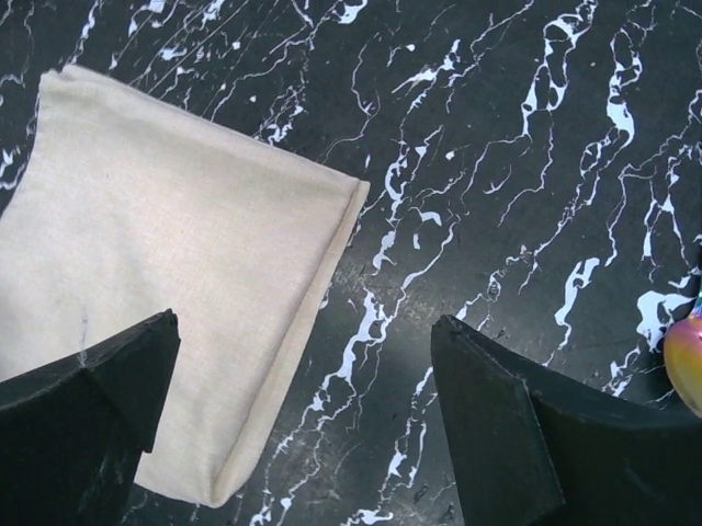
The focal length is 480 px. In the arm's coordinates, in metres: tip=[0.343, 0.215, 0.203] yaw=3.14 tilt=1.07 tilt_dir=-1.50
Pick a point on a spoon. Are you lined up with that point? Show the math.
Spoon: at (701, 361)
Where the gripper would land if it went straight down: (347, 343)
Offset right in the image ~ 0.219 m
Offset up in the image ~ -0.015 m
Image right, in the arm's axes = (cos(yaw), sin(yaw)) = (cos(3.14), sin(3.14)) = (-1.000, 0.002)
Image up, in the arm's axes = (-sin(yaw), cos(yaw)) = (-0.002, -1.000)
Move = offset right * image right + offset up * image up = 0.219 * (-1.000, 0.002) + (-0.015) * (-0.002, -1.000) = (-0.219, 0.015) m
Target = tip + move = (0.343, 0.215) + (-0.219, 0.015) = (0.124, 0.230) m
Distance to move = sqrt((-0.219)**2 + 0.015**2) = 0.220 m
Lined up (within 0.02 m)? 0.220 >= 0.02, so no
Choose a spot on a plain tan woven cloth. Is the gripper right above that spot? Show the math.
Plain tan woven cloth: at (168, 216)
Where the gripper would land if it went straight down: (347, 343)
Offset right in the image ~ -0.128 m
Offset up in the image ~ 0.093 m
Image right, in the arm's axes = (cos(yaw), sin(yaw)) = (cos(3.14), sin(3.14)) = (-1.000, 0.002)
Image up, in the arm's axes = (-sin(yaw), cos(yaw)) = (-0.002, -1.000)
Move = offset right * image right + offset up * image up = -0.128 * (-1.000, 0.002) + 0.093 * (-0.002, -1.000) = (0.128, -0.093) m
Target = tip + move = (0.343, 0.215) + (0.128, -0.093) = (0.471, 0.122) m
Distance to move = sqrt(0.128**2 + (-0.093)**2) = 0.158 m
Lined up (within 0.02 m)? 0.158 >= 0.02, so no
